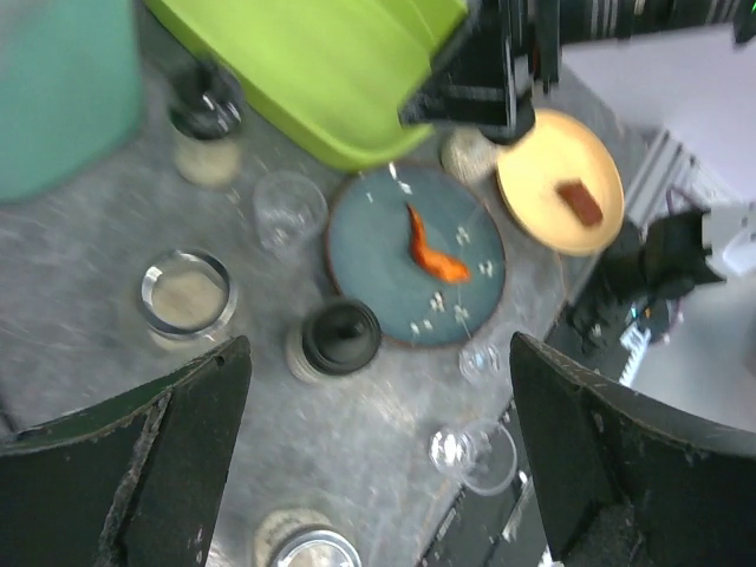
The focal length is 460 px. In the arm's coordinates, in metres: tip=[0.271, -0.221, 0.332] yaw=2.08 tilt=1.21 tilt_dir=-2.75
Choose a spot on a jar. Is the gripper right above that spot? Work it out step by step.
Jar: pixel (208, 97)
Going straight down, the gripper lands at: (281, 406)
Error right in the image ≈ -0.085 m
Error up in the image ≈ 0.229 m
Image right, in the arm's axes = (cos(yaw), sin(yaw)) = (cos(2.08), sin(2.08)) = (-0.487, 0.873)
Image up, in the arm's axes = (-sin(yaw), cos(yaw)) = (-0.873, -0.487)
Move = error right × image right + error up × image up = -0.085 × (-0.487, 0.873) + 0.229 × (-0.873, -0.487) = (-0.159, -0.186) m
New position = tip + move = (0.271, -0.221) + (-0.159, -0.186) = (0.112, -0.407) m
Distance to move = √((-0.159)² + (-0.186)²) = 0.245 m
Lined up (within 0.02 m)? 0.245 ≥ 0.02, so no
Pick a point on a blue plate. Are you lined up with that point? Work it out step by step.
Blue plate: pixel (421, 312)
Going straight down, the gripper lands at: (281, 406)
Error right in the image ≈ 0.140 m
Error up in the image ≈ 0.099 m
Image right, in the arm's axes = (cos(yaw), sin(yaw)) = (cos(2.08), sin(2.08)) = (-0.487, 0.873)
Image up, in the arm's axes = (-sin(yaw), cos(yaw)) = (-0.873, -0.487)
Move = error right × image right + error up × image up = 0.140 × (-0.487, 0.873) + 0.099 × (-0.873, -0.487) = (-0.155, 0.074) m
New position = tip + move = (0.271, -0.221) + (-0.155, 0.074) = (0.116, -0.147) m
Distance to move = √((-0.155)² + 0.074²) = 0.172 m
Lined up (within 0.02 m)? 0.172 ≥ 0.02, so no
